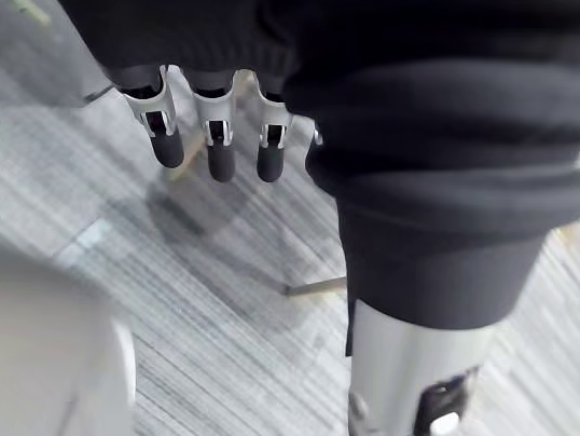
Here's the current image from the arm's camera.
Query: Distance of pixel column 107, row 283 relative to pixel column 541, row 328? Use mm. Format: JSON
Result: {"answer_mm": 1169}
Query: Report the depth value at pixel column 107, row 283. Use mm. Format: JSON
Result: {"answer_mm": 509}
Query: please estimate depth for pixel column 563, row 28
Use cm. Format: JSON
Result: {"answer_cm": 4.2}
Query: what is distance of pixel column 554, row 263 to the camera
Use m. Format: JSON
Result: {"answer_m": 1.096}
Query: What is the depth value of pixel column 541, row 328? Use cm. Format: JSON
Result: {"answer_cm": 98.5}
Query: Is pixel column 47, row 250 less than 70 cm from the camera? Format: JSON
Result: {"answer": true}
